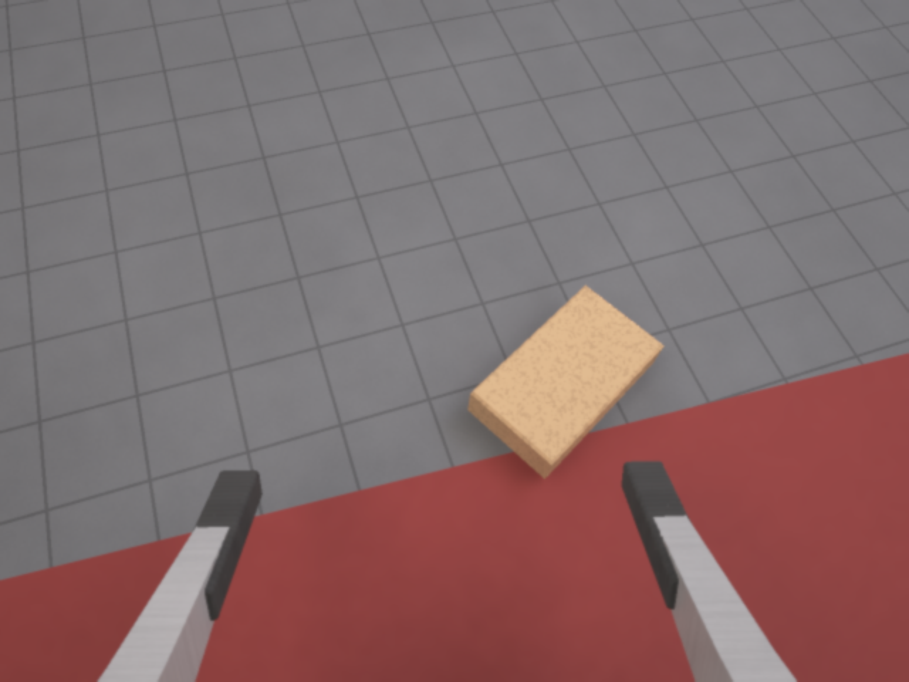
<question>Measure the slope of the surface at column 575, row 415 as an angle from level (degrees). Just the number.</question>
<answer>0</answer>
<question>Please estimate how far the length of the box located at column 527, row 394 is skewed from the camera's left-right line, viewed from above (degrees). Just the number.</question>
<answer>46</answer>
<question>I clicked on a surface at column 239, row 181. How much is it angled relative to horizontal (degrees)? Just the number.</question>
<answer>0</answer>
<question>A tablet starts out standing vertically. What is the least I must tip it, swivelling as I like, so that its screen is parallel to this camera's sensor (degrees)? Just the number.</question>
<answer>61</answer>
